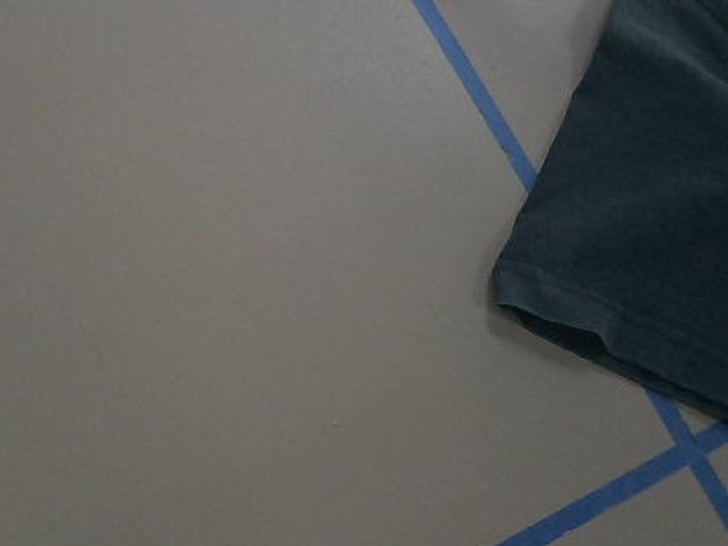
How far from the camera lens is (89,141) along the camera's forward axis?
38.4cm

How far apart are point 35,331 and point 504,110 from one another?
257 mm

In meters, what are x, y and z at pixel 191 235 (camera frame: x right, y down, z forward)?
(-0.082, -0.018, 0.378)

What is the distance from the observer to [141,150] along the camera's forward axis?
38.7cm

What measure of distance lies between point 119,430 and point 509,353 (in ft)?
0.60

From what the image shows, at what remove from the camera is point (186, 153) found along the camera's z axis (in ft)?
1.28

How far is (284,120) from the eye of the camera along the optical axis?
1.325 ft

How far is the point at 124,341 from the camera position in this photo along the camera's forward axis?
35.9cm

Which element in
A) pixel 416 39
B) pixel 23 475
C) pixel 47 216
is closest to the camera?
pixel 23 475

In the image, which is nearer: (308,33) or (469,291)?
(469,291)

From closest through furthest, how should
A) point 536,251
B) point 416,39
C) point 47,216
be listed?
point 47,216
point 536,251
point 416,39

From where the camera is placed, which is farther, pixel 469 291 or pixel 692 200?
pixel 692 200

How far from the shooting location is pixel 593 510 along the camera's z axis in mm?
372

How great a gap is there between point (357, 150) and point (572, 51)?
0.443 ft

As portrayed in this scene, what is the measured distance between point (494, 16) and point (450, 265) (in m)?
0.15

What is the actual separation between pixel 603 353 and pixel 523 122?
0.12 m

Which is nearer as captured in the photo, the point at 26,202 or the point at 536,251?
the point at 26,202

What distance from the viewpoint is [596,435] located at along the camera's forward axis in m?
0.38

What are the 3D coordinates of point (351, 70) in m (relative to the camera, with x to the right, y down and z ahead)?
(-0.006, -0.105, 0.418)

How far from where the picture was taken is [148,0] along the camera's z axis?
0.41 meters

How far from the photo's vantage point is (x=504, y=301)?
1.264 feet

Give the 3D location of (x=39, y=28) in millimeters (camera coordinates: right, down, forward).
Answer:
(-166, -125, 397)

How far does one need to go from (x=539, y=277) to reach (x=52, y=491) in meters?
0.24
